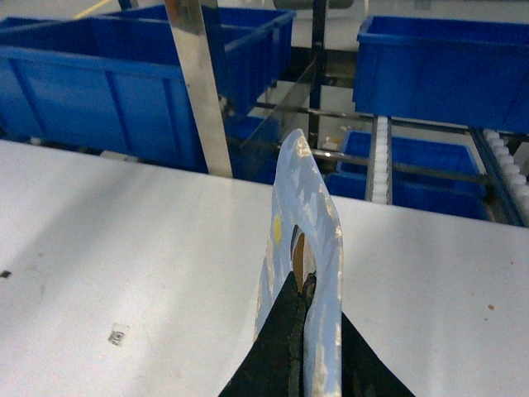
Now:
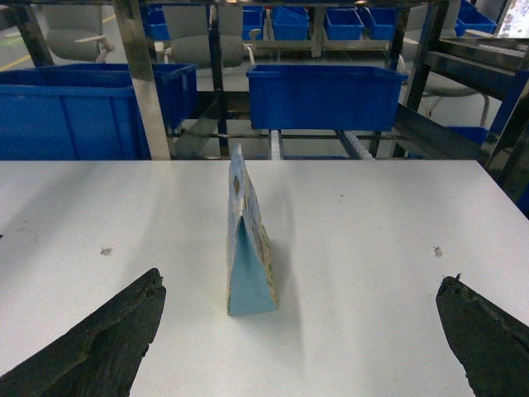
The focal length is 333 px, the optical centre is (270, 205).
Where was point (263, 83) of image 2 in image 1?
[377, 51]
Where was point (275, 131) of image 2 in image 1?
[383, 120]
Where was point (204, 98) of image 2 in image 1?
[299, 57]
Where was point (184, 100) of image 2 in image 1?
[273, 61]
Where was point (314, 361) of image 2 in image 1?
out of view
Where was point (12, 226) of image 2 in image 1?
[24, 259]
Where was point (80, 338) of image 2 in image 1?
on the gripper
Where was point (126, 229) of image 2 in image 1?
[150, 299]
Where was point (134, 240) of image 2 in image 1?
[155, 323]
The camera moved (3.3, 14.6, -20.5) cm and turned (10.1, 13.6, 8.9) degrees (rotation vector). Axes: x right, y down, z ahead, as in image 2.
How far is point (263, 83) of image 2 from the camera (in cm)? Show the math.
Match in image 1: (377, 51)
Lens distortion: small
With the camera's turn undone = (377, 51) rotated by (-10.1, -13.6, -8.9) degrees = (273, 115)
Parallax in y = 115 - 83 = 32 px
Pixels from centre = 115 - 205 = -90 px
Depth = (focal length * move down - pixels from centre * move ahead) / parallax = (333 * 14.6 - (-90) * (-20.5)) / 32 = (4861.8 - 1845) / 32 = 3016.8 / 32 = 94.3 cm
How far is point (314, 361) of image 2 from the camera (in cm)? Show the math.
Match in image 1: out of view, so can't triangulate
Estimated depth ≈ 33.8 cm
